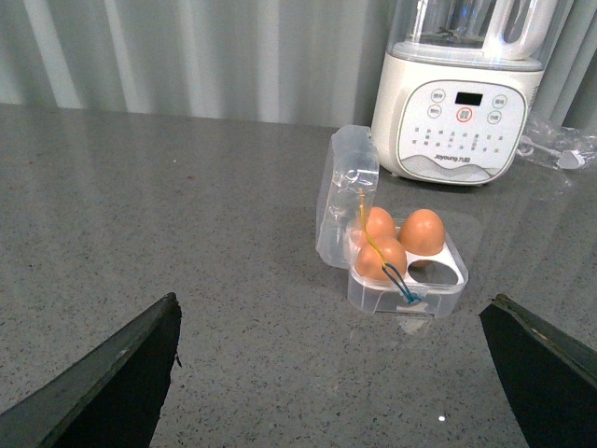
### How far left/right must the TCP travel to sit in line with the egg at pixel 422,235?
[1] left 4.1 inches
[2] right 4.1 inches
[2] right 4.1 inches

### Moving forward 10 inches along where it's aimed, does the hand stay short of the egg at pixel 422,235?
[1] No
[2] Yes
[1] No

